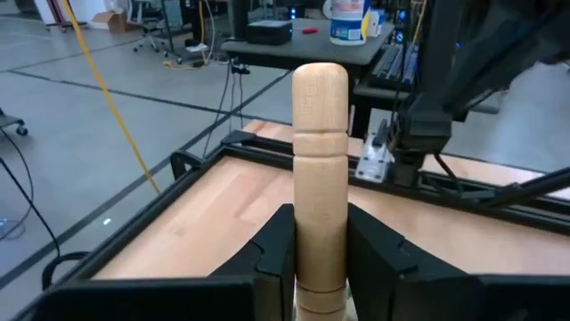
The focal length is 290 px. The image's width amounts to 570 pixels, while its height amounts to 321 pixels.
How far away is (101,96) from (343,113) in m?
3.855

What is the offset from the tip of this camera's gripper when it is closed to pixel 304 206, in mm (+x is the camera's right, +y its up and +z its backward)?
(-5, 6, 20)

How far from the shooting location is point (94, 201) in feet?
5.861

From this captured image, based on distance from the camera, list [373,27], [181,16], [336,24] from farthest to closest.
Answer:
[181,16] → [373,27] → [336,24]

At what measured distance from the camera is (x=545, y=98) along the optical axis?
3107mm

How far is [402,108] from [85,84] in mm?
4173

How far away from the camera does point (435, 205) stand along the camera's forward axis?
1.612 ft

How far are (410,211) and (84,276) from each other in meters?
0.486

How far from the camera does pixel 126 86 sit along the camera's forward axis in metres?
3.521

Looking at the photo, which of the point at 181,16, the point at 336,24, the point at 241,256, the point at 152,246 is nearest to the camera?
the point at 241,256

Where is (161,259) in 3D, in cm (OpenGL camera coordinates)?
(-17.6, -13.5, -40.2)

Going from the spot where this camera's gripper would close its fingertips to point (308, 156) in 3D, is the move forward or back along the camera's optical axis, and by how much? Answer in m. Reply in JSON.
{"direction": "back", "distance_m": 0.021}

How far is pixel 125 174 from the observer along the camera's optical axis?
2.030 meters

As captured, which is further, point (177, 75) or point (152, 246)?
point (177, 75)

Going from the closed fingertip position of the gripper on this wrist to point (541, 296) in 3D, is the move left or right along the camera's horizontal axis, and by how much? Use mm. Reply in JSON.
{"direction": "right", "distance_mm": 21}

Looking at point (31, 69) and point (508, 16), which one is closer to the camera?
point (508, 16)

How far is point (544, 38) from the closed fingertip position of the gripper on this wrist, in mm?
149

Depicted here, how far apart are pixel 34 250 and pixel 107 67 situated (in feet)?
11.590

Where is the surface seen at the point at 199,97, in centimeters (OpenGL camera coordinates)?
(-98.5, 73.8, -324.8)

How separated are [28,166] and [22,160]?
8.7 cm

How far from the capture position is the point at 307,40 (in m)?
0.913

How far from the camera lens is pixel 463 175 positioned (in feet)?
1.825

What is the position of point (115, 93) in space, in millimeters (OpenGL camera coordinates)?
(-2025, 822, -3368)

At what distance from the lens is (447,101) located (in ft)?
0.541

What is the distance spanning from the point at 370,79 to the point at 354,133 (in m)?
0.177

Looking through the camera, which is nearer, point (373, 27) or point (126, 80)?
point (373, 27)

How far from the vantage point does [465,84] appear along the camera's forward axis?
160 millimetres
